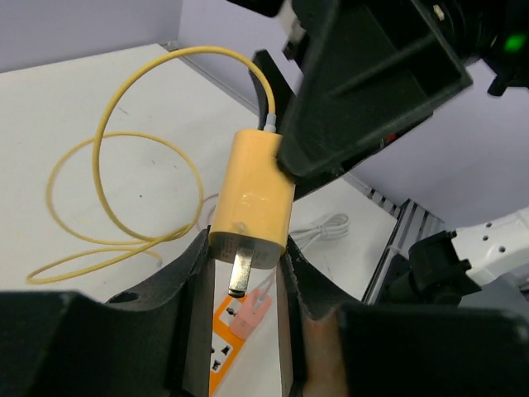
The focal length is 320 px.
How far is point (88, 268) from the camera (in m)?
0.389
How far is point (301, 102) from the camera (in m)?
0.119
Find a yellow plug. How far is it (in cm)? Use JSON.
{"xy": [249, 231], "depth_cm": 11.6}
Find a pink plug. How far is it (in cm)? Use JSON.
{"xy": [243, 322], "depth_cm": 4.3}
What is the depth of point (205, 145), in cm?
61.1
